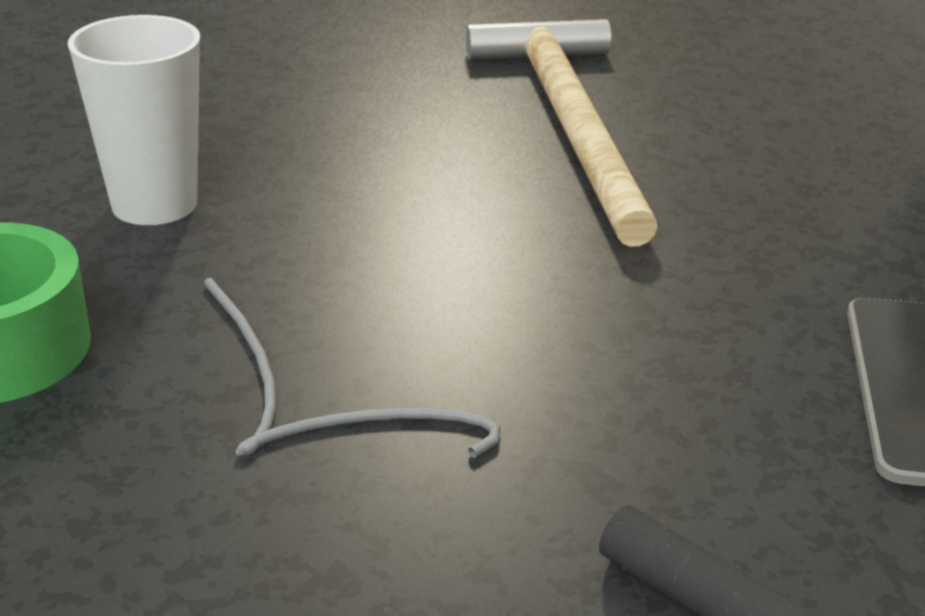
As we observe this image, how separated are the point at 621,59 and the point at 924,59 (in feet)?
0.795

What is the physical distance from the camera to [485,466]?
0.623 metres

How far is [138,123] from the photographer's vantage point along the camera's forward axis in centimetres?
76.0

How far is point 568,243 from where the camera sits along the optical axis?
0.798 meters

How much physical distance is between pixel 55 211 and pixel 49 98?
0.171m

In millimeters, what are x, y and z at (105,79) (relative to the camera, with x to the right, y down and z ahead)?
(-201, -129, 743)

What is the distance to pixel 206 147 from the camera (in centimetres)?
89.4

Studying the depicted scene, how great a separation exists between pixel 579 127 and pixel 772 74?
0.720 feet

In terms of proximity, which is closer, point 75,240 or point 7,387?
point 7,387

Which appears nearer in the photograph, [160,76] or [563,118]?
[160,76]

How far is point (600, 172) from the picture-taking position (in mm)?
829

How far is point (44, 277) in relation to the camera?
2.317 feet

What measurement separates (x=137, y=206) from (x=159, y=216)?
0.047 feet

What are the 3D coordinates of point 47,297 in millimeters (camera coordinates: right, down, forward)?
(-204, -5, 649)

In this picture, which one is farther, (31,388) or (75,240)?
(75,240)

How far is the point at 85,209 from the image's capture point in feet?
2.690

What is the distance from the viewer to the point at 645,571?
1.797 feet
